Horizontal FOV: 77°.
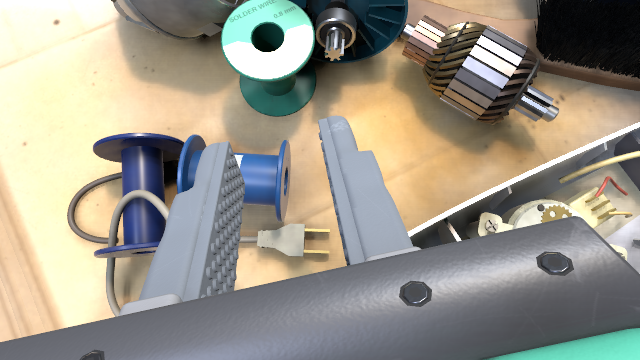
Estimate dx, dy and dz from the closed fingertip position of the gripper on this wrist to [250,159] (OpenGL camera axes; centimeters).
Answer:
(-2.1, 0.0, -6.0)

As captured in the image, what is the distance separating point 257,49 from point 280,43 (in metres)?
0.024

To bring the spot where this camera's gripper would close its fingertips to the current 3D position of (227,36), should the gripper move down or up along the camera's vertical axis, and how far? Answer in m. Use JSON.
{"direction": "up", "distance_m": 0.064}

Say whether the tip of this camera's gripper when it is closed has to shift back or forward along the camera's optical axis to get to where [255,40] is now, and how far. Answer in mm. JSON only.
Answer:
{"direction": "forward", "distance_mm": 65}

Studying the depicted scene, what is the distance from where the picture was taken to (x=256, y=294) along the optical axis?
0.065m

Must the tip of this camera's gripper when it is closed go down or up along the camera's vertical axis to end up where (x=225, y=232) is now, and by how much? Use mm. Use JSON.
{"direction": "down", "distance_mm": 25}

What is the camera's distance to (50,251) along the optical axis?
0.771 ft

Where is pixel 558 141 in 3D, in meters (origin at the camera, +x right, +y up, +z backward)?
(0.147, 0.024, -0.247)

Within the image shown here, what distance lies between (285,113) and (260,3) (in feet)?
0.212

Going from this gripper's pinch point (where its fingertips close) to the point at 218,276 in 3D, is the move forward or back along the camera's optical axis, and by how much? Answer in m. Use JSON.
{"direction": "back", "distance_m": 0.051}

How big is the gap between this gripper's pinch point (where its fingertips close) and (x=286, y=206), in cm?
8.4

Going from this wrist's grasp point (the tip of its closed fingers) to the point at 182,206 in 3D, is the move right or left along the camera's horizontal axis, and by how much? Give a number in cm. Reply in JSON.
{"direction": "left", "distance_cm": 2.4}

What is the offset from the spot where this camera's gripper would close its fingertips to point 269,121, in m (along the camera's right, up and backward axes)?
(-0.017, 0.026, -0.100)

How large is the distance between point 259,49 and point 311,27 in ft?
0.117

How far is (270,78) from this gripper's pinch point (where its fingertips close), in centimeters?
6.6

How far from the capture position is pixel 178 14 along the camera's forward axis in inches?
8.46

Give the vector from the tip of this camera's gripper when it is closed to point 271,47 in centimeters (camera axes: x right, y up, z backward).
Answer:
(-1.3, 6.7, -8.2)

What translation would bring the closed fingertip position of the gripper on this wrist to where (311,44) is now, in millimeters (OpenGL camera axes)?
(11, 59, -55)

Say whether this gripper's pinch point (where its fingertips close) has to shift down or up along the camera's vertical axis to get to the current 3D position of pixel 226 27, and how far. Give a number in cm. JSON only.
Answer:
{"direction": "up", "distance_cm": 6.9}

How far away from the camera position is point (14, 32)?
0.266 m
